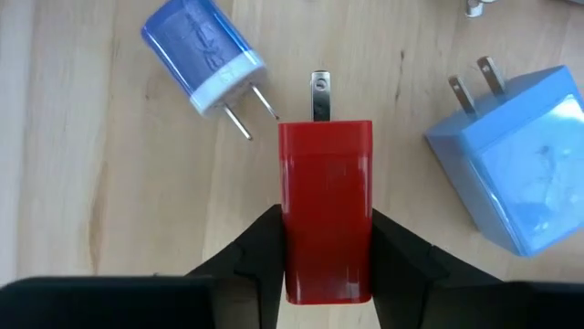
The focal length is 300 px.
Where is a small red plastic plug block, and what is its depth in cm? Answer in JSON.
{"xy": [324, 206], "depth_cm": 8.3}
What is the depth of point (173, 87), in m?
0.122
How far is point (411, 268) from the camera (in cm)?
6.5
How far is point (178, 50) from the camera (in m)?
0.093
